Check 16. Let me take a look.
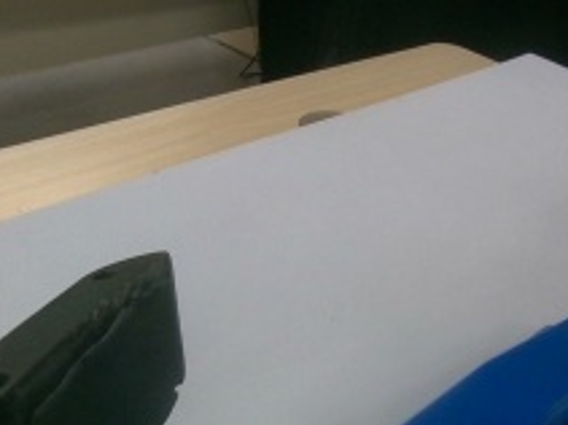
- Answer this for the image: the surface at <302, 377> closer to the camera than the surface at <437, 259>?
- Yes.
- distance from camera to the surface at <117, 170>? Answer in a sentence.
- The surface at <117, 170> appears at a camera distance of 0.373 m.
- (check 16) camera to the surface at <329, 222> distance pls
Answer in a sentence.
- The photo places the surface at <329, 222> at a depth of 0.305 m.
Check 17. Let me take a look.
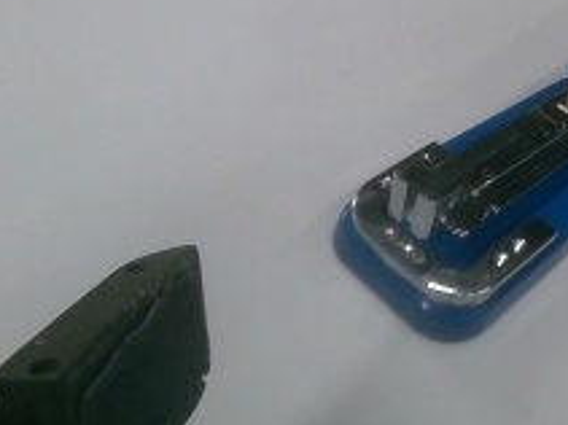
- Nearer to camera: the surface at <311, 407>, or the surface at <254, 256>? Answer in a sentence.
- Comparing the surface at <311, 407> and the surface at <254, 256>, the smaller distance from the camera belongs to the surface at <311, 407>.
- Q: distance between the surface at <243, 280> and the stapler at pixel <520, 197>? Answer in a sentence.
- From the surface at <243, 280> to the stapler at pixel <520, 197> it is 0.089 m.
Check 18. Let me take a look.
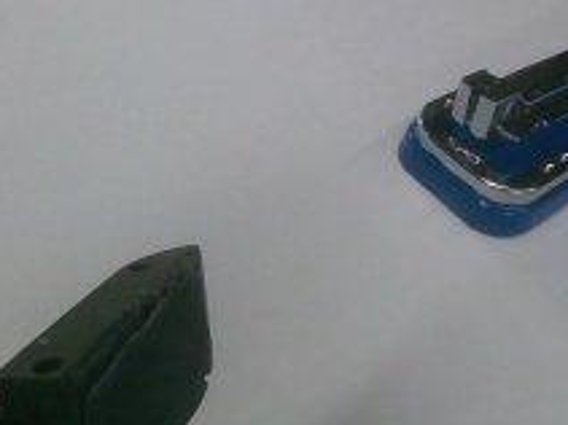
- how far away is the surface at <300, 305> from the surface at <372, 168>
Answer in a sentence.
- Between the surface at <372, 168> and the surface at <300, 305>, the distance is 0.062 m.
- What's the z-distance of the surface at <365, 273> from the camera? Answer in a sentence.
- In camera coordinates, the surface at <365, 273> has a depth of 0.176 m.
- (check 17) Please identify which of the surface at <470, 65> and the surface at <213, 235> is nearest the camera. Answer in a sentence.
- The nearer to the camera, of the surface at <470, 65> and the surface at <213, 235>, is the surface at <213, 235>.
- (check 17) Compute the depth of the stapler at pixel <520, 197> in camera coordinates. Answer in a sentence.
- The stapler at pixel <520, 197> appears at a camera distance of 0.174 m.
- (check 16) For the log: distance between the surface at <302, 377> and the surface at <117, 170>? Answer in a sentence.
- The 3D distance between the surface at <302, 377> and the surface at <117, 170> comes to 0.203 m.
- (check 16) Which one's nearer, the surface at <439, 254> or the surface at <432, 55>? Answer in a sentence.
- The surface at <439, 254> and the surface at <432, 55> differ in depth, and the closer of them is the surface at <439, 254>.
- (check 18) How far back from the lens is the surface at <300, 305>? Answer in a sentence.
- The photo places the surface at <300, 305> at a depth of 0.170 m.
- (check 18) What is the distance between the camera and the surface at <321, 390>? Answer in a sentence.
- The surface at <321, 390> is at a depth of 0.152 m.
